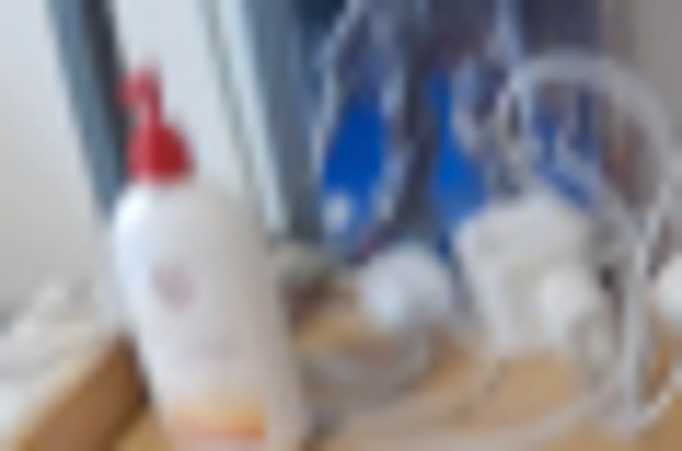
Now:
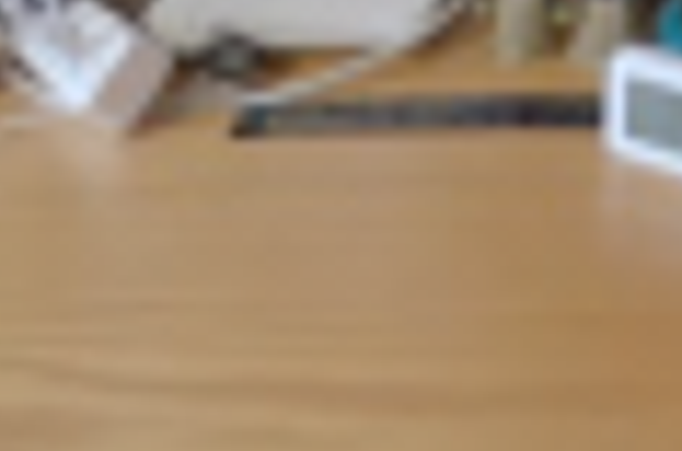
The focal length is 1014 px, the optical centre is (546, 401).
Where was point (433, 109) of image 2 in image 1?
out of view
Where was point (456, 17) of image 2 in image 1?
out of view
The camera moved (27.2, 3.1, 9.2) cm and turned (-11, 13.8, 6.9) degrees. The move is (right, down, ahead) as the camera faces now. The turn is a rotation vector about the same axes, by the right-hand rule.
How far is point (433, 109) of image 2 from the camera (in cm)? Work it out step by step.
Same point in image 1: out of view, so can't triangulate
Estimated depth: about 41.0 cm
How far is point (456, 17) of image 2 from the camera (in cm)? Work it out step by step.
Same point in image 1: out of view, so can't triangulate
Estimated depth: about 45.7 cm
